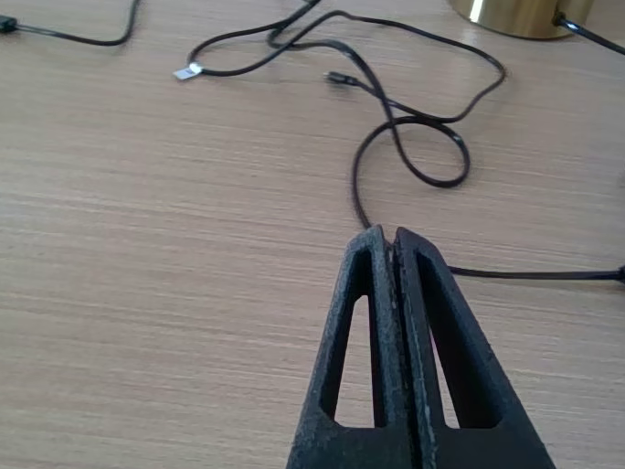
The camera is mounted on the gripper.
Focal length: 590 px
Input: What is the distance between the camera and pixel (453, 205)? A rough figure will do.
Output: Pixel (453, 205) sits about 34 cm away.
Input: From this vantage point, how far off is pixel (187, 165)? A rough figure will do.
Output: Depth: 35 cm.
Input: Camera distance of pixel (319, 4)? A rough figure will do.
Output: About 49 cm.
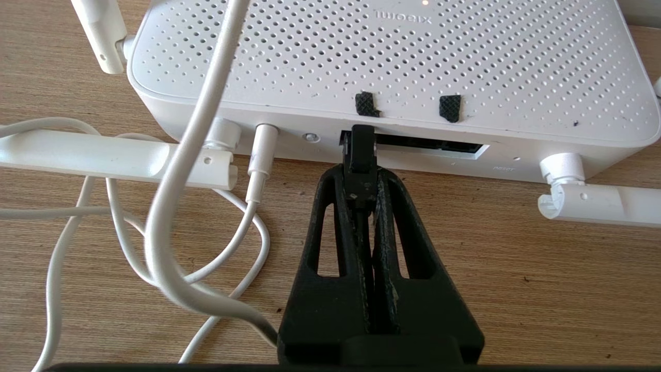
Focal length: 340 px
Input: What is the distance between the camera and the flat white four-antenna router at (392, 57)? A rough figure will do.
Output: The flat white four-antenna router at (392, 57) sits about 12 cm away.
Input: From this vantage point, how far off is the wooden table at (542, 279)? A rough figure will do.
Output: Depth: 13 cm.
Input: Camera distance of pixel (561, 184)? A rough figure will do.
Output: About 12 cm.
